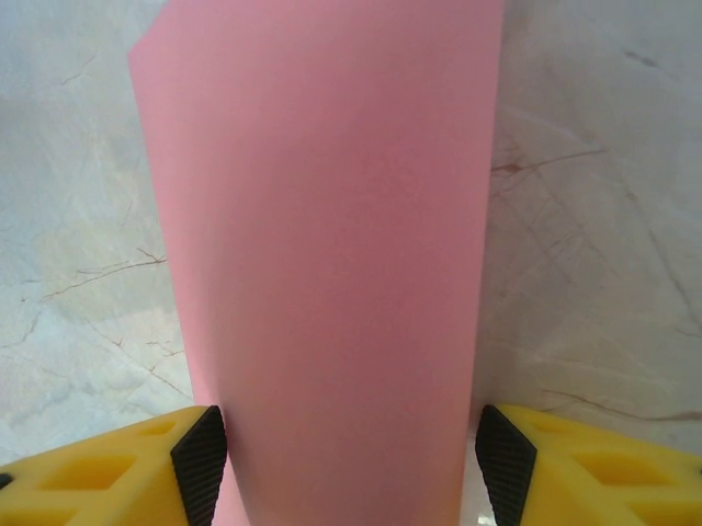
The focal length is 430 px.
Please estimate how far the paper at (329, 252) lies ahead of the gripper tips along its pointing axis. In cm, please.
Answer: 0.6 cm
Looking through the gripper camera, what's the vertical distance between the gripper's aim line and the paper?
(a) up by 3.9 cm
(b) down by 3.9 cm
Answer: a
Please report the left/right offset of the paper from the gripper. In cm, please.
Answer: left by 0.5 cm
